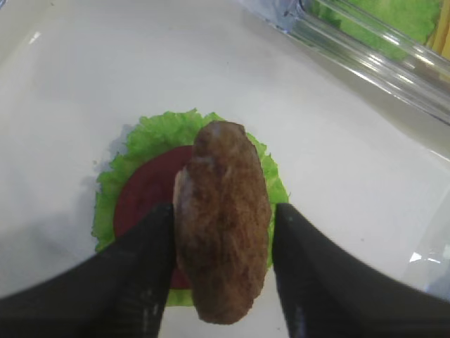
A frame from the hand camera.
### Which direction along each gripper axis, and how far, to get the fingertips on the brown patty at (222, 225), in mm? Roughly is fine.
Left 1 millimetre; up 8 millimetres; back 11 millimetres.

